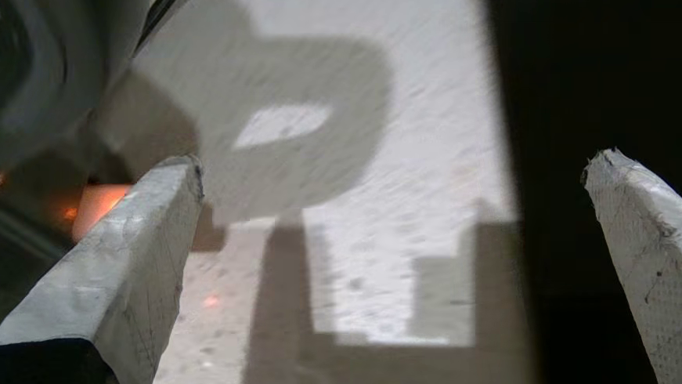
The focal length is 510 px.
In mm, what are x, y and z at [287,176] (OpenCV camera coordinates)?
(-21, -6, 206)

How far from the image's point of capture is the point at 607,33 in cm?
23.1

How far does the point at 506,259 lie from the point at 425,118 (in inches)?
2.74

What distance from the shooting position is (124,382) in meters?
0.088

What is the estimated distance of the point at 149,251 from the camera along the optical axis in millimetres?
100

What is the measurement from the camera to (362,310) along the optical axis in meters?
0.175

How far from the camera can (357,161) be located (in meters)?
0.207

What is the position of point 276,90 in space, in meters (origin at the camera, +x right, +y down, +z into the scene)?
(-0.029, -0.046, 0.231)

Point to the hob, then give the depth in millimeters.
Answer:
(655, 65), 219 millimeters

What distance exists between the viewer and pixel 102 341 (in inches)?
3.18

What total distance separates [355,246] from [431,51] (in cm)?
10.5

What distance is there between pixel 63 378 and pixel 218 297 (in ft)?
0.362

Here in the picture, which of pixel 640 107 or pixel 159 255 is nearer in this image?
pixel 159 255

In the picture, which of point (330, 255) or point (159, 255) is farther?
point (330, 255)

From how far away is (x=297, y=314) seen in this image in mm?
177

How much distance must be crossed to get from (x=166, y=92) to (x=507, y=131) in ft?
0.499

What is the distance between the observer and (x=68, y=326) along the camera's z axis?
0.080 m
